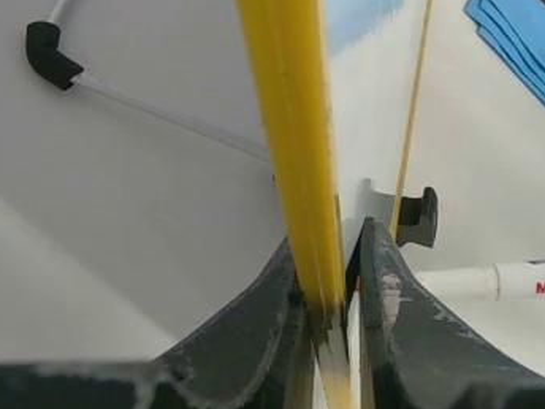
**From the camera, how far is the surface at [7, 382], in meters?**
That's 0.037 meters.

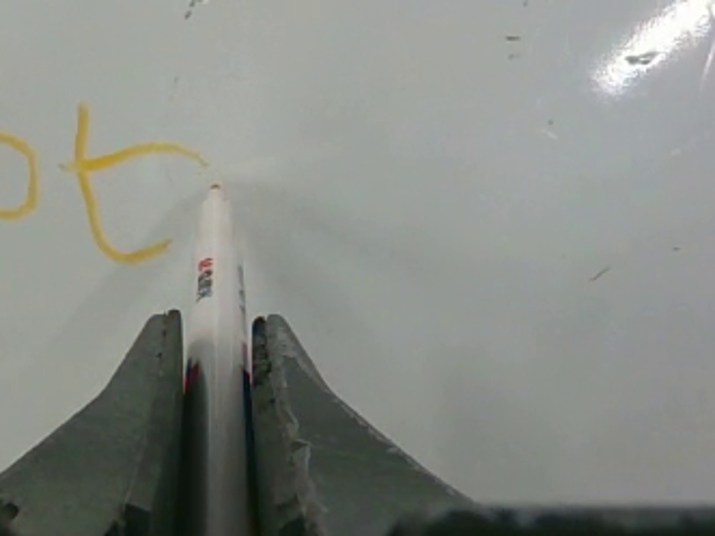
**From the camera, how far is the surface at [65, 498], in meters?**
That's 0.075 meters.

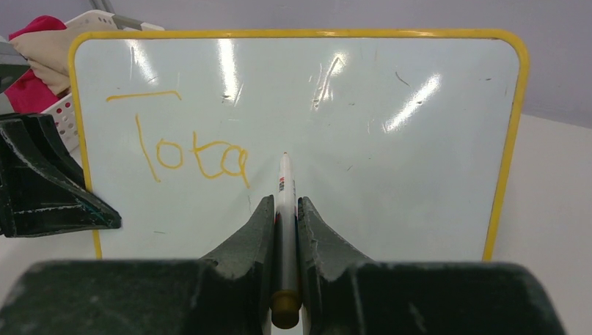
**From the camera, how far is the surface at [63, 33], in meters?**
That's 0.533 meters.

